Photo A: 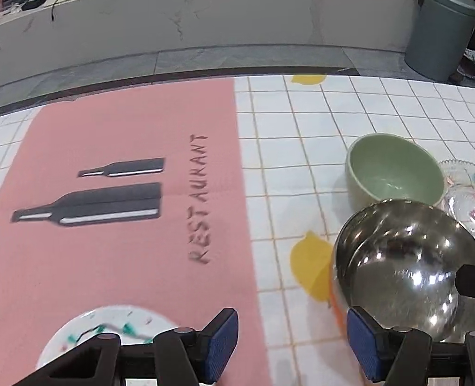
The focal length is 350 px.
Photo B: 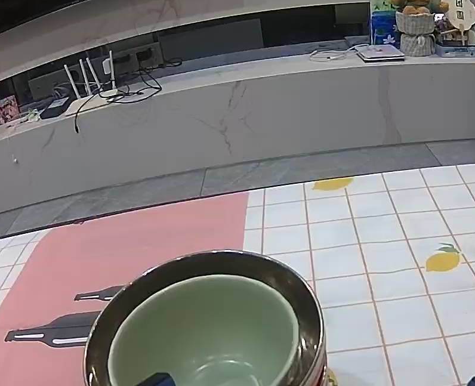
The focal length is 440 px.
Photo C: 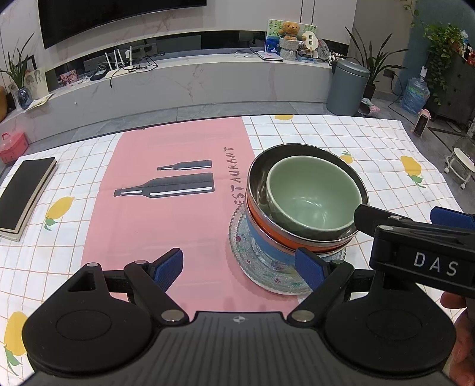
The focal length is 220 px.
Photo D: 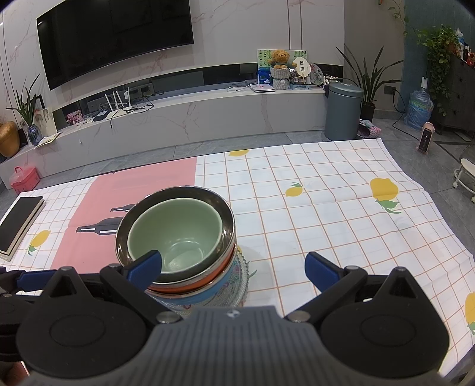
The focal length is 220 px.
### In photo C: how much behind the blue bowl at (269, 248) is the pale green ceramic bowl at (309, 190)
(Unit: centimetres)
Approximately 3.5 centimetres

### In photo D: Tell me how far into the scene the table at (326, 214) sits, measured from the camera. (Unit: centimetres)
Approximately 37.5 centimetres

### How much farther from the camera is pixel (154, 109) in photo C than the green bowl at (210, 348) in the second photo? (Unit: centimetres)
112.0 centimetres

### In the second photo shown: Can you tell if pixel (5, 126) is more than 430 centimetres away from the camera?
Nope

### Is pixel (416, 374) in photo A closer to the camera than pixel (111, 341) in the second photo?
Yep

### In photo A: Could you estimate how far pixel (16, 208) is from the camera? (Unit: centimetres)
Approximately 34.2 centimetres

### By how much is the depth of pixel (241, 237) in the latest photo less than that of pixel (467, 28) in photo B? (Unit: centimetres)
110.0 centimetres

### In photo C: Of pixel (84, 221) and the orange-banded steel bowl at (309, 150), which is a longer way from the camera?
Pixel (84, 221)

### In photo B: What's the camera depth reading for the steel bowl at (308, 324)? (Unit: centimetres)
Approximately 21.0 centimetres

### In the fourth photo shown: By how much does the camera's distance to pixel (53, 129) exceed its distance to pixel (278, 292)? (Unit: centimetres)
Approximately 112.3 centimetres

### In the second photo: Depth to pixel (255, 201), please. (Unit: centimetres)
Approximately 55.8 centimetres

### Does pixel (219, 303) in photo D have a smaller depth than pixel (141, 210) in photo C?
Yep

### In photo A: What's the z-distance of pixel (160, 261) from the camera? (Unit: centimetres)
Approximately 29.9 centimetres

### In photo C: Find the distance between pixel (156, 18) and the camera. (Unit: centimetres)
Approximately 107.3 centimetres

